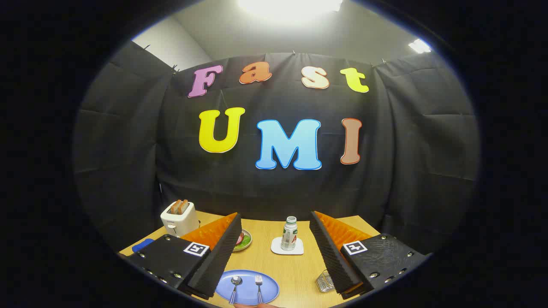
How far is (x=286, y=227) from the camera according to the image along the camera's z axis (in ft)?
1.509

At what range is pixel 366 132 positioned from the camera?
2.351 feet

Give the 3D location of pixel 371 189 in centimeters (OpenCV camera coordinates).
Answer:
(58.6, 21.4, 71.3)

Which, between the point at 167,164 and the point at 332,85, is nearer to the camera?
the point at 332,85

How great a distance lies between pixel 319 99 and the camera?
0.732 metres

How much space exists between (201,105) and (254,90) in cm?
38.6

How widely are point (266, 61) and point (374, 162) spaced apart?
1055mm

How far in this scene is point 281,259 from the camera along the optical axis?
411mm

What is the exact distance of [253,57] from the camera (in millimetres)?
763

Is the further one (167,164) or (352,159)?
(167,164)

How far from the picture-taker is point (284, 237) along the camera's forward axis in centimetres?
46.1

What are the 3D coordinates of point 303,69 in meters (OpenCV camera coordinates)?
(0.173, -0.695, 0.741)

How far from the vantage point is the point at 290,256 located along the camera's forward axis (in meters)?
0.428

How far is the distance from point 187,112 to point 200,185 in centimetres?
59.4

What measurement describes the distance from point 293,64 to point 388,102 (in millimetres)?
746

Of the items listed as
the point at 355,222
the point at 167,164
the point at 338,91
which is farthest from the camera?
the point at 167,164

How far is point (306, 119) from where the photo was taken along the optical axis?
2.414 ft

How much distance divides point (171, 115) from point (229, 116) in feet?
1.779

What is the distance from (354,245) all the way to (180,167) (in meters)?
1.032

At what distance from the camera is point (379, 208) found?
0.709 metres

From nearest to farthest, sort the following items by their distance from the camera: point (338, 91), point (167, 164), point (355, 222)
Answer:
1. point (355, 222)
2. point (338, 91)
3. point (167, 164)

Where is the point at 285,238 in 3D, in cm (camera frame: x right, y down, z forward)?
(3.2, 34.6, 45.8)
